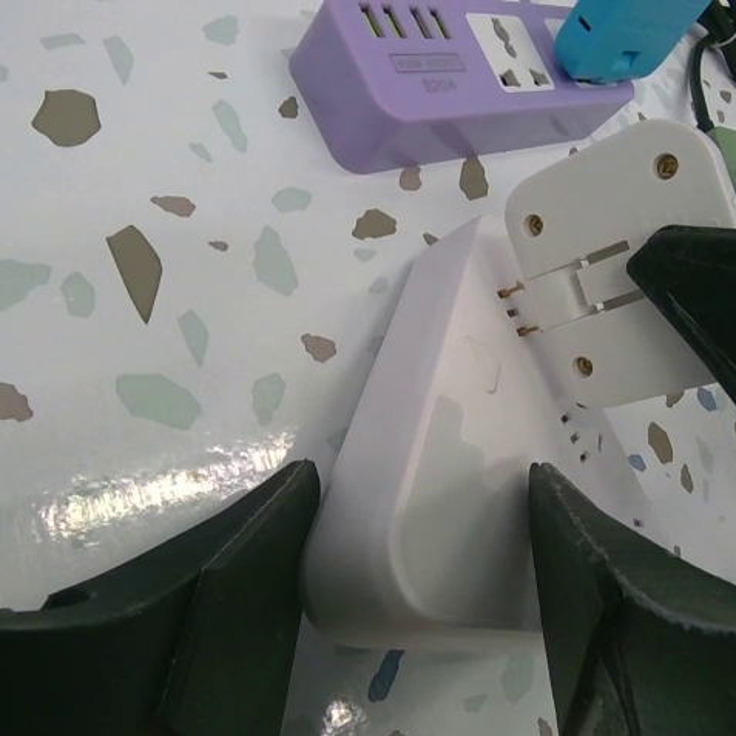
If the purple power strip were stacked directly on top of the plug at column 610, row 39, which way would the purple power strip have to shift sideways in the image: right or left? right
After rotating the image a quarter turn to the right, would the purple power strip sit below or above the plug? above
